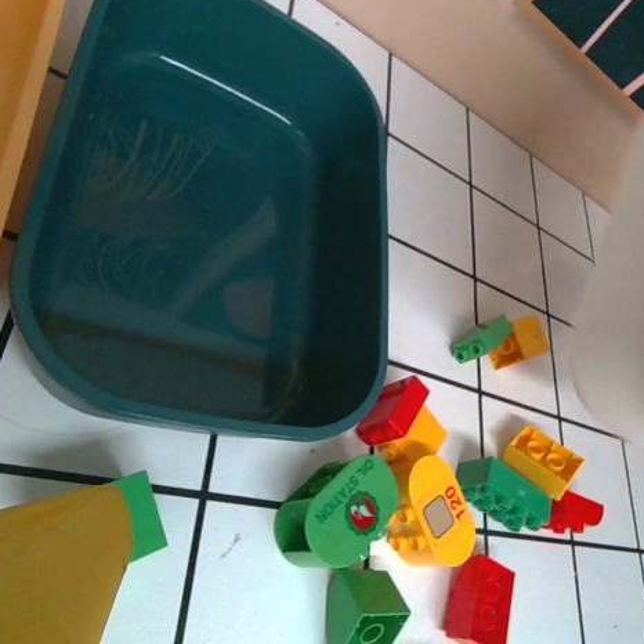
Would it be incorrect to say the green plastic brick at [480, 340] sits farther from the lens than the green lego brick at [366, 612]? no
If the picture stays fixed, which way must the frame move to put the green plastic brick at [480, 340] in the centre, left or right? right
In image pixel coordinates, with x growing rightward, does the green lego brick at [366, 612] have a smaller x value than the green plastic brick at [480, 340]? yes
